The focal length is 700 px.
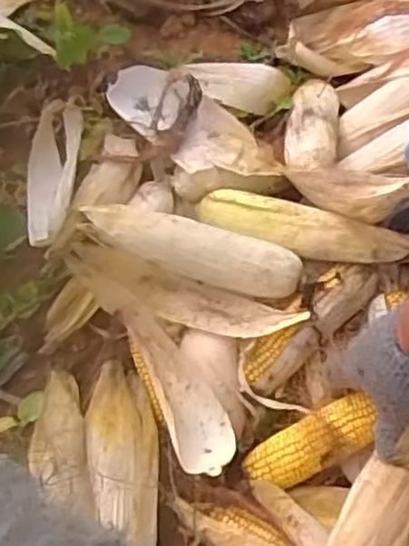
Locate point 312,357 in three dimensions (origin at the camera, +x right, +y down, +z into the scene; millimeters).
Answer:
(108, 84, 689)

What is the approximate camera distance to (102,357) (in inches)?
28.28

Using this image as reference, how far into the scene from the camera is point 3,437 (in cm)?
65.7

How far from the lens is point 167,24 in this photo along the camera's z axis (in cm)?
96.3

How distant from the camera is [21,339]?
69.8 centimetres

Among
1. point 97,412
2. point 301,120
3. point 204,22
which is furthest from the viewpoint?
point 204,22

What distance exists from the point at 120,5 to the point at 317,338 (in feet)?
1.81

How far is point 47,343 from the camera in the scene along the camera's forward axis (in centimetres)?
69.0

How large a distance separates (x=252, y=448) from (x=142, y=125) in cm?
37.4

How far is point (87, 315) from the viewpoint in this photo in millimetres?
703

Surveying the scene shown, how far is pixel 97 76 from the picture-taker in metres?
0.87

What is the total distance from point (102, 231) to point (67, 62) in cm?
20.9

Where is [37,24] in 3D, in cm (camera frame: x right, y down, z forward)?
(-19.6, -29.5, 84.9)

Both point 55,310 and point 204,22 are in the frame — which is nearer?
point 55,310

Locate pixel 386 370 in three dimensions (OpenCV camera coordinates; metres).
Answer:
(0.136, 0.073, 0.513)

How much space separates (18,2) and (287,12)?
0.37 m

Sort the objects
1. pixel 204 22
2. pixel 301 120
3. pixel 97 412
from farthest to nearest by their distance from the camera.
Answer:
pixel 204 22
pixel 301 120
pixel 97 412

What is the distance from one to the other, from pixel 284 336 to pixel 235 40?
18.43 inches

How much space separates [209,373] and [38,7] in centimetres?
48.8

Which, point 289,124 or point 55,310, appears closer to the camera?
point 55,310

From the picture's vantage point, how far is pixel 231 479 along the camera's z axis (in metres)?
0.66

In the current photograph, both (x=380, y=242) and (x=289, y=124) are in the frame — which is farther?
(x=289, y=124)

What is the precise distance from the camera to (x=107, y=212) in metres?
0.71
